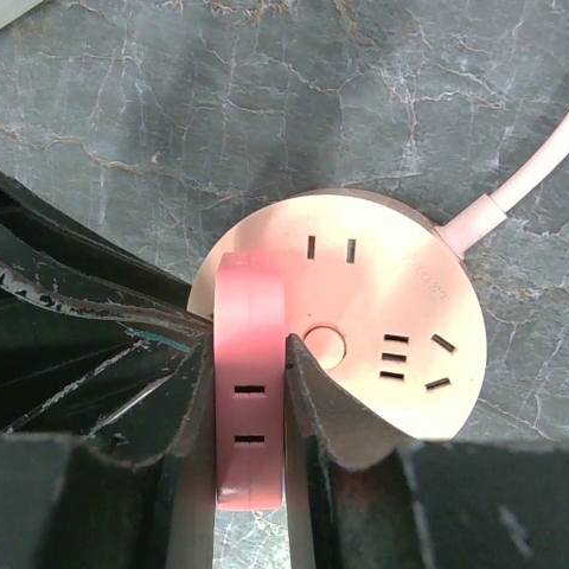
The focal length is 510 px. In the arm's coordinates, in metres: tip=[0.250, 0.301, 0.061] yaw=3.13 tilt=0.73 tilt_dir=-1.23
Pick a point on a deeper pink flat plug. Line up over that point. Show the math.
Deeper pink flat plug: pixel (249, 390)
Going straight down, the gripper lands at: (294, 301)
Gap right in the image ≈ 0.008 m (measured parallel to the ground, though from here the point appears left of the landing spot)
Gap up in the image ≈ -0.001 m
Image right, in the arm's axes = (cos(yaw), sin(yaw)) = (cos(3.13), sin(3.13)) = (-1.000, 0.012)
Image up, in the arm's axes = (-sin(yaw), cos(yaw)) = (-0.012, -1.000)
Move = gap right * image right + gap up * image up = 0.008 * (-1.000, 0.012) + (-0.001) * (-0.012, -1.000) = (-0.008, 0.001) m
Goal = tip + move = (0.250, 0.301) + (-0.008, 0.001) = (0.242, 0.302) m
Length of the move = sqrt((-0.008)^2 + 0.001^2) = 0.008 m
Lined up before the move (within 0.02 m)? 0.008 < 0.02, so yes
